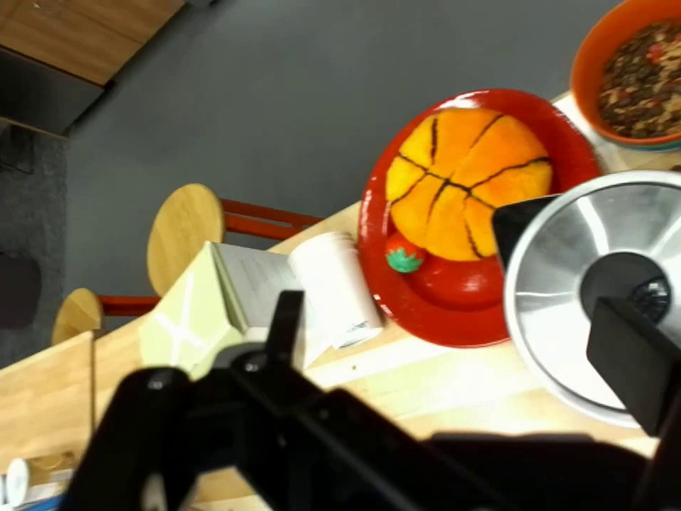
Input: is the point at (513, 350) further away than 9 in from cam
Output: Yes.
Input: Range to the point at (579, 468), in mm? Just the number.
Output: 88
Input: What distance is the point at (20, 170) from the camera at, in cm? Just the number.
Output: 449.4
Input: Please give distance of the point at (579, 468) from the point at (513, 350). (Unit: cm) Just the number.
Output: 42.6
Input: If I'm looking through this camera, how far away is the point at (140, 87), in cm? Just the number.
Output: 338.6
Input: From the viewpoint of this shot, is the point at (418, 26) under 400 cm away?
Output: Yes.
